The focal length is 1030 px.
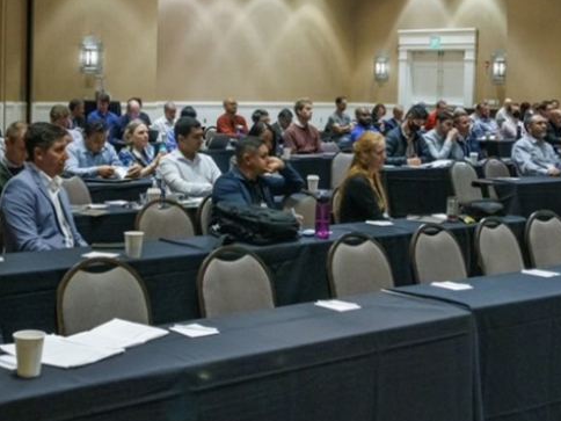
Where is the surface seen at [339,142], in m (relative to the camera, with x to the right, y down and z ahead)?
(0.88, -1.04, 15.59)

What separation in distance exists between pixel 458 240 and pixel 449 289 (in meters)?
1.96

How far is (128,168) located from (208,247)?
352 centimetres

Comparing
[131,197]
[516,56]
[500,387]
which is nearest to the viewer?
[500,387]

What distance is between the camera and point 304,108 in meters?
14.0

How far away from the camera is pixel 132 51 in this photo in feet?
62.2

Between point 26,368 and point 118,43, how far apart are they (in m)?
16.3

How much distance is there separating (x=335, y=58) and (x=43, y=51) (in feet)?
28.4

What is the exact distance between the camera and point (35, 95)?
696 inches

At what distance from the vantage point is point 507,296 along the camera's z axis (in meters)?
4.34

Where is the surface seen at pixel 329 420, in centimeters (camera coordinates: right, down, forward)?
(16, 70, 353)

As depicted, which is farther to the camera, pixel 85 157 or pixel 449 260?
pixel 85 157

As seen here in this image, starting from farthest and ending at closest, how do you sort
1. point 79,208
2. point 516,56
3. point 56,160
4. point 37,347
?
point 516,56 → point 79,208 → point 56,160 → point 37,347

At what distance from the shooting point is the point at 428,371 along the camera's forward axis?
150 inches

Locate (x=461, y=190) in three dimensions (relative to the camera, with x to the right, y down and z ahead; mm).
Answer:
(1867, -212, 10711)

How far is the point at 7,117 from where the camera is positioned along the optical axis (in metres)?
17.5

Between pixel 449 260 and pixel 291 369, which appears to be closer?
pixel 291 369

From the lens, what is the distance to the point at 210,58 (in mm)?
22016

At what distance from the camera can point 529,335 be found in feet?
14.0

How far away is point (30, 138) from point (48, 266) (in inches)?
32.5

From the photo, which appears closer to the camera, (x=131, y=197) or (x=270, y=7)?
(x=131, y=197)

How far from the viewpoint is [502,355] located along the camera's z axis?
4.19 m

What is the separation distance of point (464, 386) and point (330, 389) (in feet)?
2.28
